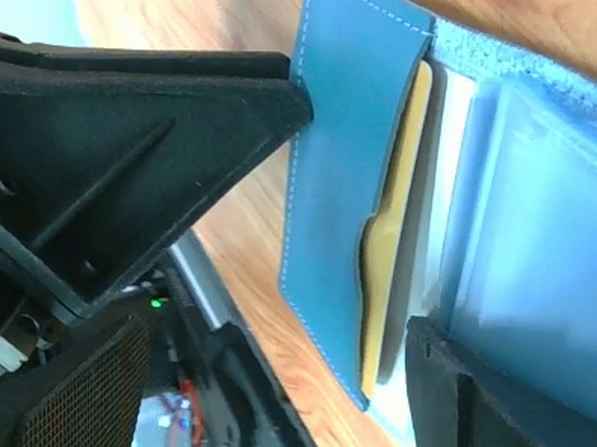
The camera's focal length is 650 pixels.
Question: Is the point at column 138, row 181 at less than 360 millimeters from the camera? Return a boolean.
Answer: True

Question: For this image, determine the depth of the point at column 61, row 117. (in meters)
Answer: 0.166 meters

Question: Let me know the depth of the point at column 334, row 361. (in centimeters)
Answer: 17.9 centimeters

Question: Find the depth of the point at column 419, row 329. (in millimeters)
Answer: 133 millimeters

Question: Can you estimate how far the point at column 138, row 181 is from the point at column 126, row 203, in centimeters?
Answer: 0.7 centimeters

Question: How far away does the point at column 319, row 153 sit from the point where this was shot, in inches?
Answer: 6.8 inches

